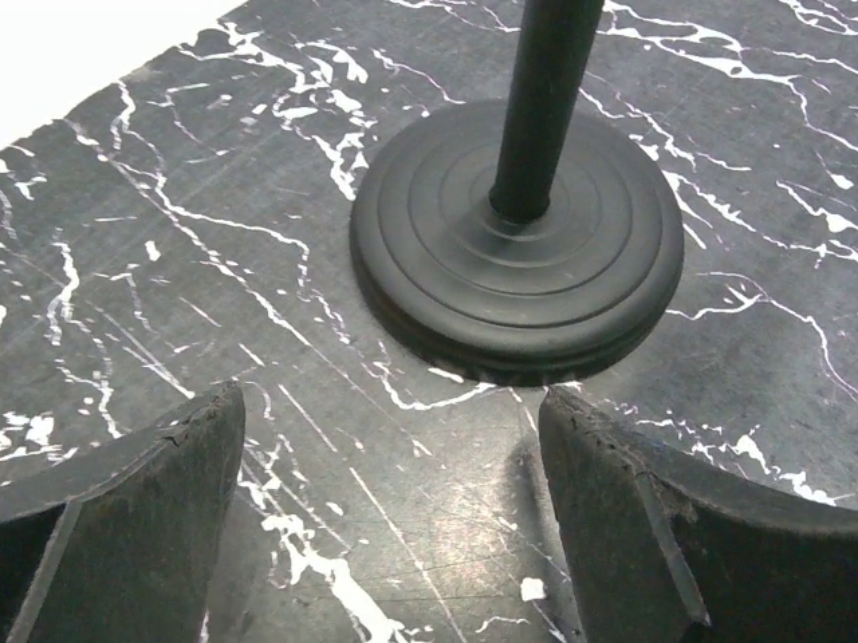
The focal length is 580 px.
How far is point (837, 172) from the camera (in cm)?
21.6
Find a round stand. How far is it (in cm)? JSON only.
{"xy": [518, 251], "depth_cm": 18.3}
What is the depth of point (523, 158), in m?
0.17
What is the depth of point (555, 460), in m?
0.14
